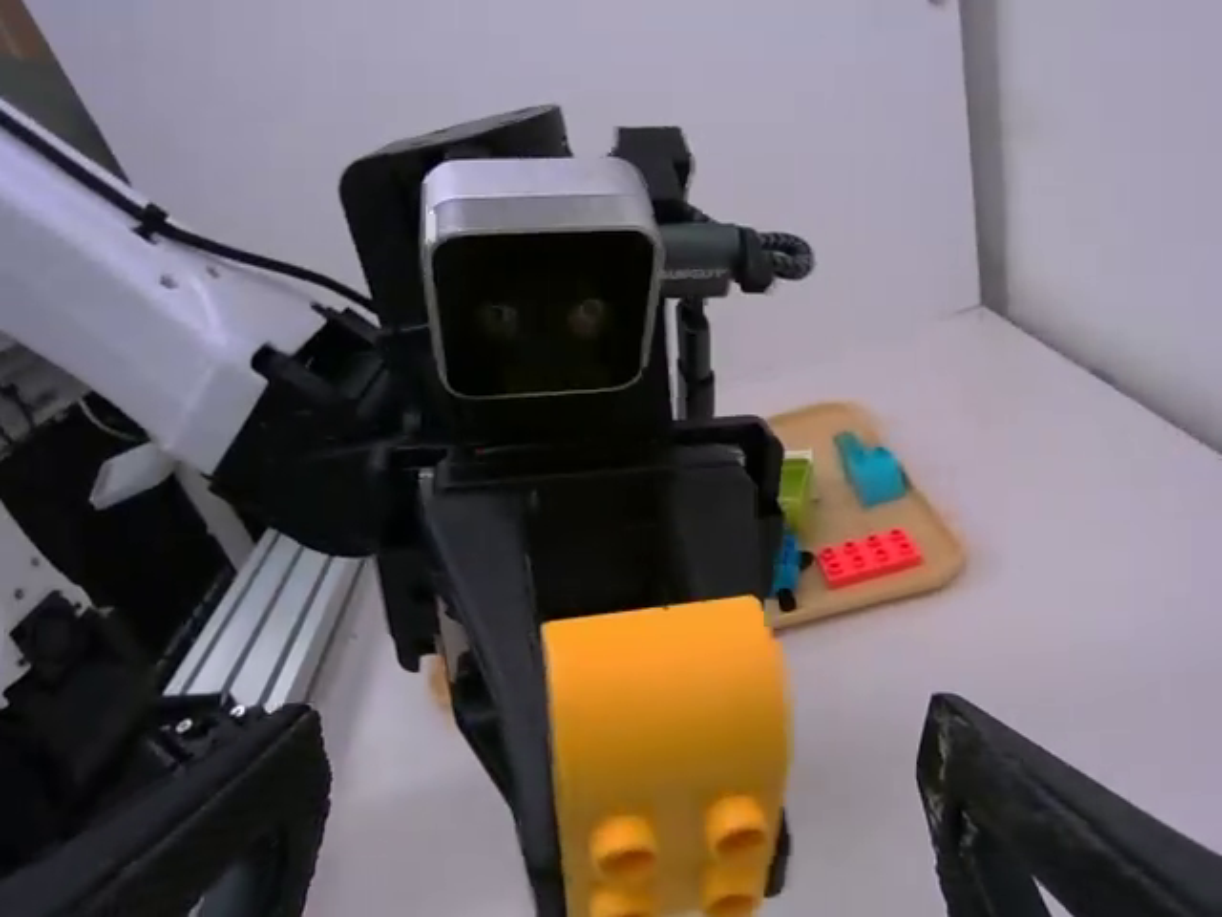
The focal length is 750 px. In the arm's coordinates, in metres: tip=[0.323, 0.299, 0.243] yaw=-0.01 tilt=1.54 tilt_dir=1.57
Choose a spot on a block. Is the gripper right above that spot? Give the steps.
Block: at (671, 736)
Going straight down, the gripper lands at: (618, 741)
Offset right in the picture ≈ 0.006 m
Offset up in the picture ≈ 0.001 m
Picture right, in the arm's axes = (cos(yaw), sin(yaw)) = (cos(-0.01), sin(-0.01)) = (1.000, -0.010)
Picture up, in the arm's axes = (-sin(yaw), cos(yaw)) = (0.010, 1.000)
Move = offset right × picture right + offset up × picture up = 0.006 × (1.000, -0.010) + 0.001 × (0.010, 1.000) = (0.006, 0.001) m
Target = tip + move = (0.323, 0.299) + (0.006, 0.001) = (0.329, 0.300) m
Length of the move = √(0.006² + 0.001²) = 0.006 m
Lined up (within 0.02 m)? 0.006 < 0.02, so yes
